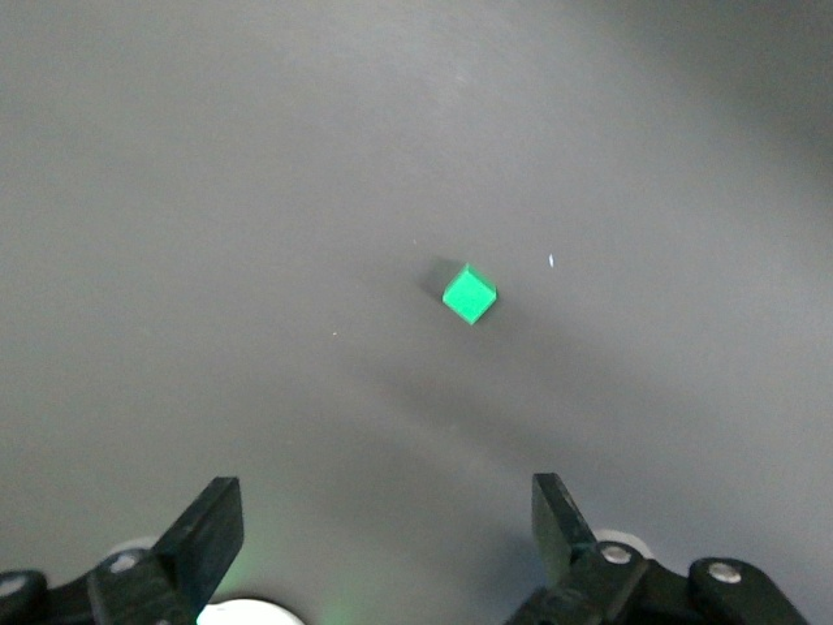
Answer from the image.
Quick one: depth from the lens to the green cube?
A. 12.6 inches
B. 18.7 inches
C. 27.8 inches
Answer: B
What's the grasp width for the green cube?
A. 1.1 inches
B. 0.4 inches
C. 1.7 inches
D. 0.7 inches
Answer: C
